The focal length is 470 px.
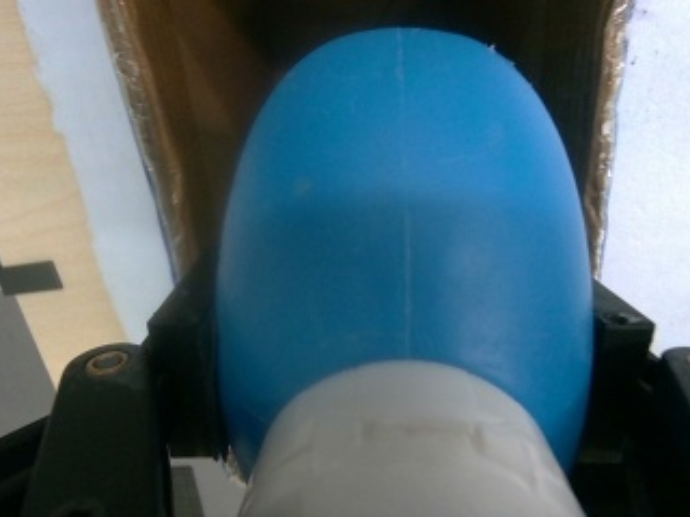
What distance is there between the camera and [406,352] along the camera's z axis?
0.065 metres

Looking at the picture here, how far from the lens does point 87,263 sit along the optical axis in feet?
1.013

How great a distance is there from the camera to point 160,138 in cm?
10.2

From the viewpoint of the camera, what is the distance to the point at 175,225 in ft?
0.357

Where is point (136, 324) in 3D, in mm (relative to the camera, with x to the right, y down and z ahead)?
(-141, 44, 311)

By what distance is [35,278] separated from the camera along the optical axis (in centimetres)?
31.5

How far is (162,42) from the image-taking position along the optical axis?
0.348ft

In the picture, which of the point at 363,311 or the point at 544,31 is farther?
the point at 544,31

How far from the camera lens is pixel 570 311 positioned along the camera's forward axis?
7.3 cm

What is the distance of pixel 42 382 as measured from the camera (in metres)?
1.157

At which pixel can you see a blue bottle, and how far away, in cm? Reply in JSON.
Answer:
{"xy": [404, 203], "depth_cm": 6.9}

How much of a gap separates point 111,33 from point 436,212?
7.4 cm

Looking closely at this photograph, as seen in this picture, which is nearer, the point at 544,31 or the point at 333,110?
the point at 333,110

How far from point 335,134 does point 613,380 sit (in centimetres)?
6.1

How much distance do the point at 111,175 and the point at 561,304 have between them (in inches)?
10.55

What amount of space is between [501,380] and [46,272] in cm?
33.4

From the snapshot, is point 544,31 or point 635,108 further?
point 635,108

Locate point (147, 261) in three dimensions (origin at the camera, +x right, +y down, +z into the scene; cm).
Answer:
(-12.5, 0.2, 29.2)
